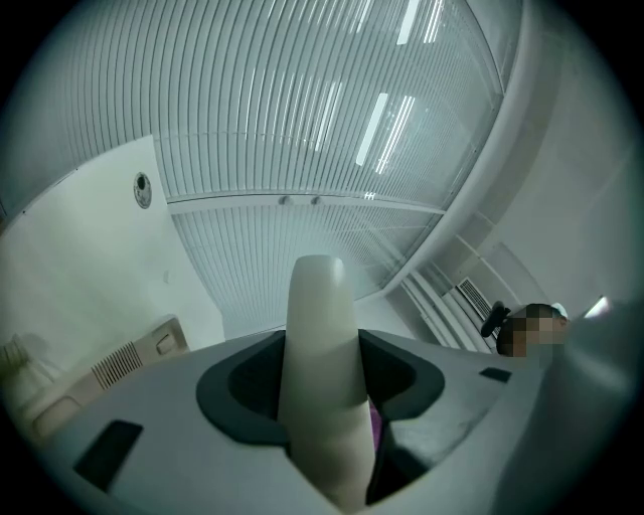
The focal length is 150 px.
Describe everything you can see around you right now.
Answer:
In front of me, a smooth, pale, rounded object stands upright between dark gripper parts on a grey surface. Above is a ceiling of thin slats with bright strip lights, and there's a white panel with a small round fitting on the left. On the right, a person with dark hair is partly in view, with their face blurred out.
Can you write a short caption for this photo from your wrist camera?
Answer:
A fisheye view past a pale, rounded object between dark gripper parts, looking up at a slatted ceiling with bright strip lights.
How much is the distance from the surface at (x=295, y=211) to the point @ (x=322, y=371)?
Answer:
49.9 cm
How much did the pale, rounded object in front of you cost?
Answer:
I can't tell what it cost, because nothing in the photo shows a price.
